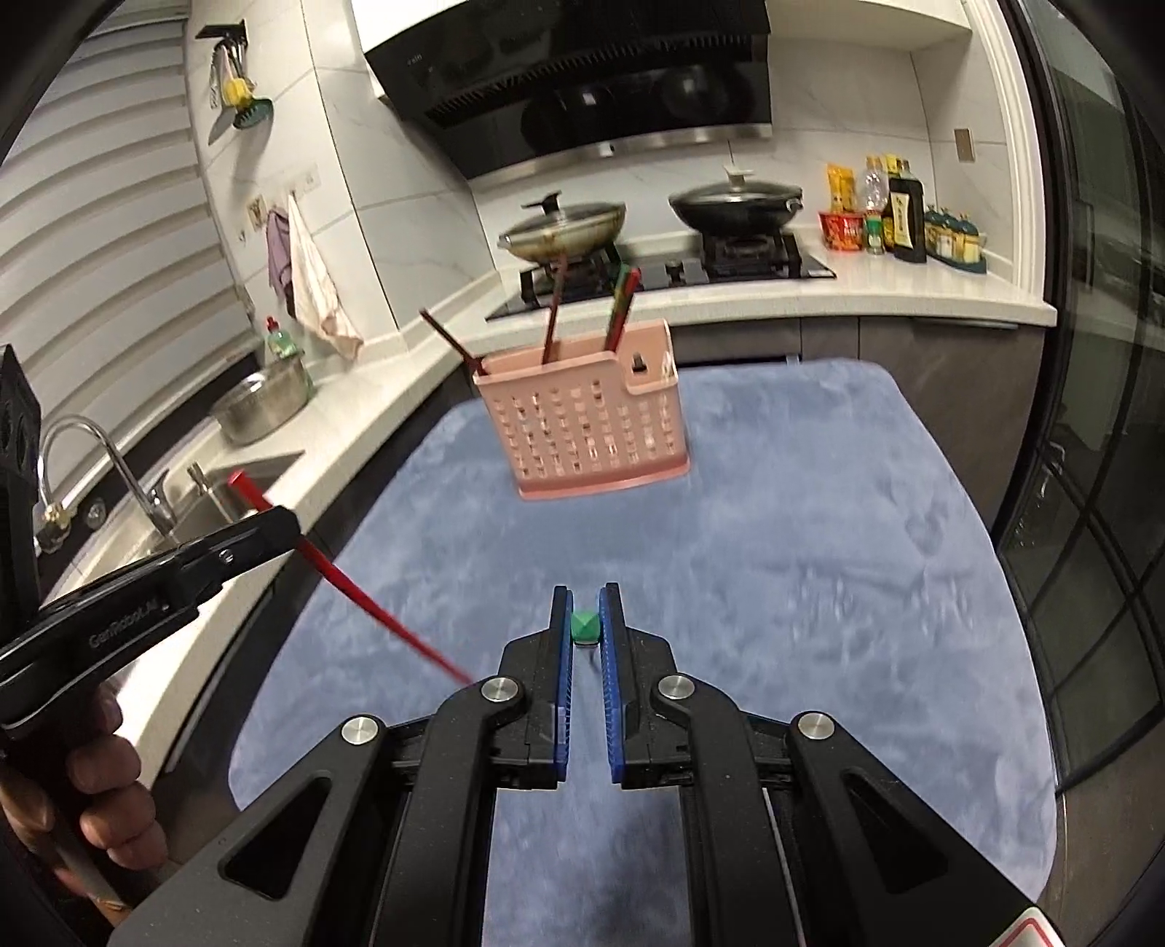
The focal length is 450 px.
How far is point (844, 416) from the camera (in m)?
0.46
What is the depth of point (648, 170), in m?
1.05
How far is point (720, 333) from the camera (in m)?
0.77
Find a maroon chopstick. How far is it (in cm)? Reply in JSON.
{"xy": [471, 360], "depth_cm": 40.6}
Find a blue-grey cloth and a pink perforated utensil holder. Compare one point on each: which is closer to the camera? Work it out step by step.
Blue-grey cloth: at (819, 564), depth ~ 32.6 cm
Pink perforated utensil holder: at (588, 422), depth ~ 42.0 cm
Comparison: 32.6 < 42.0
Answer: blue-grey cloth
